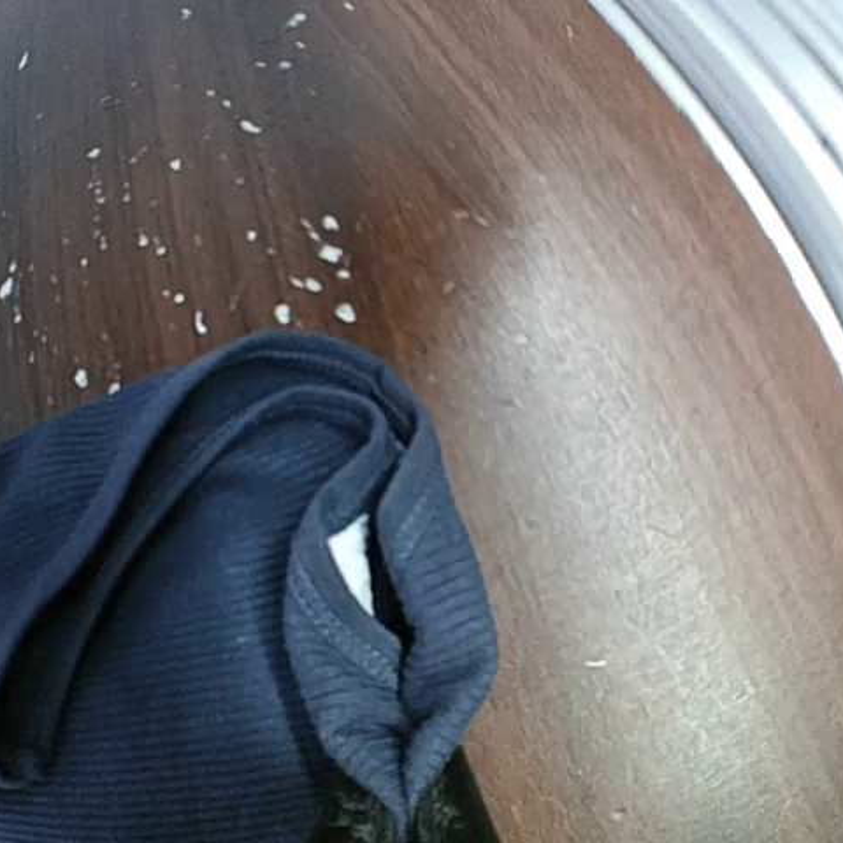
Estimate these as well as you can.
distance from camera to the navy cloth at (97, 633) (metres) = 0.094
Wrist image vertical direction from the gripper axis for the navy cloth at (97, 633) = up
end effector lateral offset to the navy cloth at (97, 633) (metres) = left by 0.056
